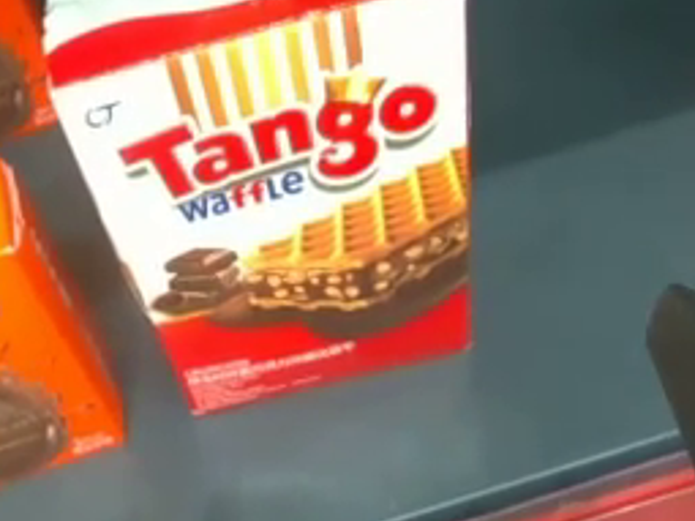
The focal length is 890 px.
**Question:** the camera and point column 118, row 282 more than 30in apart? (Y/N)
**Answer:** N

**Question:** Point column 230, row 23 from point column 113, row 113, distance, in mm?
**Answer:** 34mm

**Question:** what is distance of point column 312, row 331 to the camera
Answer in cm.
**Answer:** 28.5cm

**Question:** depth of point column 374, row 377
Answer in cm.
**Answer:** 30.9cm

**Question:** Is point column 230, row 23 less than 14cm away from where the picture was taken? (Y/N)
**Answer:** N

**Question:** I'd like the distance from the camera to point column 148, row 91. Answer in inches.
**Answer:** 8.3in

